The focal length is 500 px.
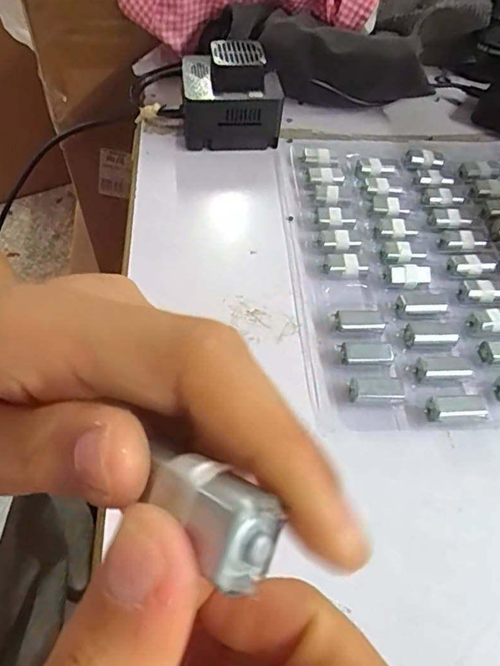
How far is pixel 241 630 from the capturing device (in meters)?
0.089

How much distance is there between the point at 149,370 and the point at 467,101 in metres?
0.502

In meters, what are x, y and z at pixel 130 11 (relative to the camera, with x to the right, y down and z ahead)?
(-0.109, -0.292, 0.453)

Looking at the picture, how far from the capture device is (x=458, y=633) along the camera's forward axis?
223mm

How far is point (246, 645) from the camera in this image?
0.089 m

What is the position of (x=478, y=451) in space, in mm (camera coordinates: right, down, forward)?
(120, 63, 270)

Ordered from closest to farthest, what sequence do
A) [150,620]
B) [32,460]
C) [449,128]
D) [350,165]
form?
1. [150,620]
2. [32,460]
3. [350,165]
4. [449,128]

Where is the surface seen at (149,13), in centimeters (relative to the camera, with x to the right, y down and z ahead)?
(-9.2, -28.8, 45.0)

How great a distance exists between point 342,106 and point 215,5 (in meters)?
0.145

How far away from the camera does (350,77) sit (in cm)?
43.1

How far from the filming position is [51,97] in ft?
1.745

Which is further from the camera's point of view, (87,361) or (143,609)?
(87,361)

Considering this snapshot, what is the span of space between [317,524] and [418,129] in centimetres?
46.5

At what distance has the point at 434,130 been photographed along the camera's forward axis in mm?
460

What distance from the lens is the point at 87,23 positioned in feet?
1.529

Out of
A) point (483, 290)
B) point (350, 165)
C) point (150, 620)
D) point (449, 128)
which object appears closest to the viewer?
point (150, 620)

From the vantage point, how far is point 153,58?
493mm

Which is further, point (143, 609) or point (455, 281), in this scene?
point (455, 281)

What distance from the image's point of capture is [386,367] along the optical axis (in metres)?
0.295

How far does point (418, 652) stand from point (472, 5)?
515 mm

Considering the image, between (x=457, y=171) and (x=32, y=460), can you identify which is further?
(x=457, y=171)

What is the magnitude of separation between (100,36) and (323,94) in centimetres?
22.0

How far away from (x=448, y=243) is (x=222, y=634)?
0.323 metres
